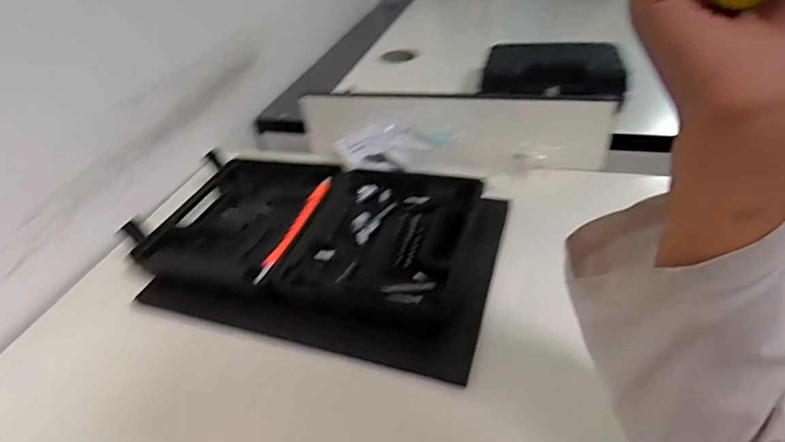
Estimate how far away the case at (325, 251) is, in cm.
51.0
